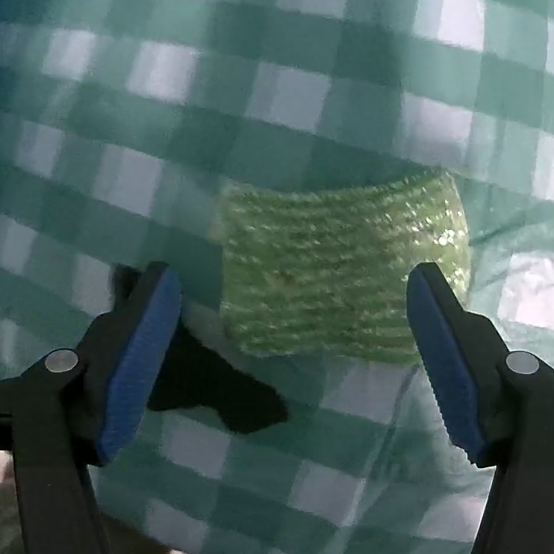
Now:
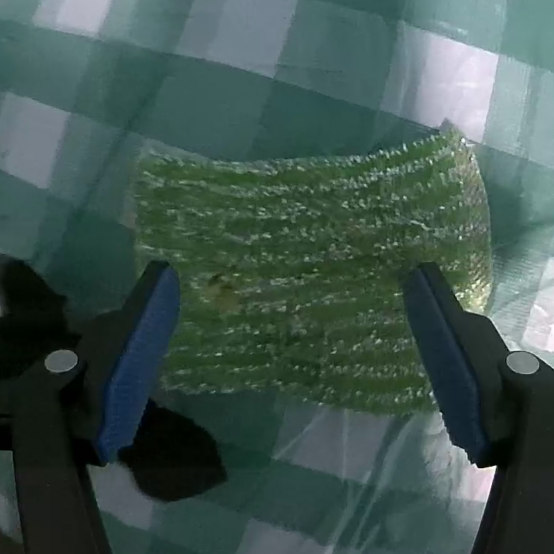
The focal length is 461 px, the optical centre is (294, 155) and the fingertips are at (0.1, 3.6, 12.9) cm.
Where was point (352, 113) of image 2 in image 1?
[370, 157]
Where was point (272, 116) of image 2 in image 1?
[316, 160]
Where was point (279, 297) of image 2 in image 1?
[325, 283]
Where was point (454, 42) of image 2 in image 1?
[440, 104]
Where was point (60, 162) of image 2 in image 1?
[157, 195]
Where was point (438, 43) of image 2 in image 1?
[429, 105]
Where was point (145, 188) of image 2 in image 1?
[229, 212]
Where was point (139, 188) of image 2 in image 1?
[225, 213]
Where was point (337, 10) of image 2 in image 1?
[358, 83]
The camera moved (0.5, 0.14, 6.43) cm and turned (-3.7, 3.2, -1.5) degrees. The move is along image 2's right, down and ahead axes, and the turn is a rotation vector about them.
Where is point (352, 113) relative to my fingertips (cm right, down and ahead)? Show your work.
Same point in image 1: (370, 157)
Lens distortion: small
Corrected for the turn = (370, 157) rotated by (3.7, -3.2, 1.5) degrees = (344, 129)
Shift in y = 129 - 113 = 16 px
Pixels from centre = 129 - 155 = -26 px
Depth = (focal length × move down - pixels from centre × move ahead) / shift = (461 × 0.14 - (-26) × 6.43) / 16 = (64.54 - (-167.18)) / 16 = 231.72 / 16 = 14.5 cm
Right of the camera = (x - centre x) × depth / focal length = (352 - 294) × 14.5 / 461 = 1.8 cm
Down from the camera = (y - centre y) × depth / focal length = (113 - 155) × 14.5 / 461 = -1.3 cm
Offset = (right, down, depth) - fingertips = (1.8, -1.3, 14.5) - (0.1, 3.6, 12.9) = (1.7, -4.9, 1.6) cm
Between the fingers? no
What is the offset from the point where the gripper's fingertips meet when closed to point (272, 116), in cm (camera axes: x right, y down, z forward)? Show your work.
Same point in image 1: (316, 160)
Lens distortion: small
Corrected for the turn = (316, 160) rotated by (3.7, -3.2, 1.5) degrees = (290, 130)
Shift in x = 290 - 272 = 18 px
Pixels from centre = 290 - 294 = -4 px
Depth = (focal length × move right - pixels from centre × move ahead) / shift = (461 × 0.5 - (-4) × 6.43) / 18 = (230.5 - (-25.72)) / 18 = 256.22 / 18 = 14.2 cm
Right of the camera = (x - centre x) × depth / focal length = (272 - 294) × 14.2 / 461 = -0.7 cm
Down from the camera = (y - centre y) × depth / focal length = (116 - 155) × 14.2 / 461 = -1.2 cm
Offset = (right, down, depth) - fingertips = (-0.7, -1.2, 14.2) - (0.1, 3.6, 12.9) = (-0.8, -4.8, 1.3) cm
Between the fingers? no
